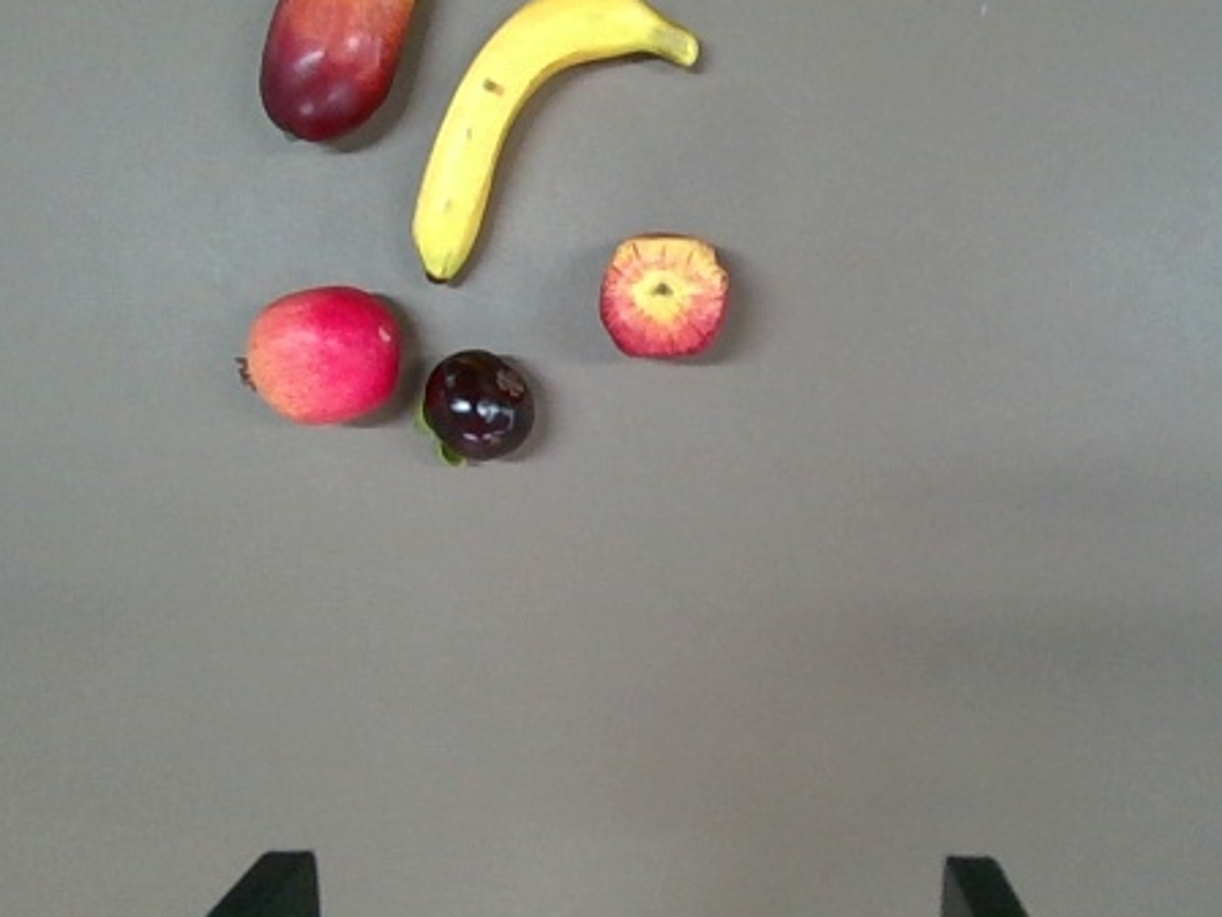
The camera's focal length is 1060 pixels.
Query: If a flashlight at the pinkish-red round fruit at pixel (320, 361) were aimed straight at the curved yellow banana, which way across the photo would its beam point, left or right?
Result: right
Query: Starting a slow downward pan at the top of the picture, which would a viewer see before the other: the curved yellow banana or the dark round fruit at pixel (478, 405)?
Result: the curved yellow banana
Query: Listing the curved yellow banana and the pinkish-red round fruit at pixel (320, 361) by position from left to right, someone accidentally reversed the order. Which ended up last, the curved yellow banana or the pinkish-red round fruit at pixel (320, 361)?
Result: the pinkish-red round fruit
